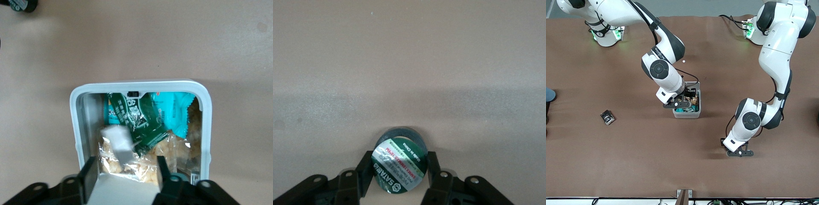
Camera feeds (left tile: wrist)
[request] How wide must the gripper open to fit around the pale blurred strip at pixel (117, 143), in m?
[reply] approximately 0.03 m
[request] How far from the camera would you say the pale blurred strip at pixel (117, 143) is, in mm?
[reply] approximately 198 mm
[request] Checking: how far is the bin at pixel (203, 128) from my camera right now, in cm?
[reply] approximately 15 cm
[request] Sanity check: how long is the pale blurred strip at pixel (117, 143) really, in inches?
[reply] approximately 2 in
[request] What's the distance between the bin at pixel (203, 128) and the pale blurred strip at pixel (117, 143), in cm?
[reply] approximately 10 cm
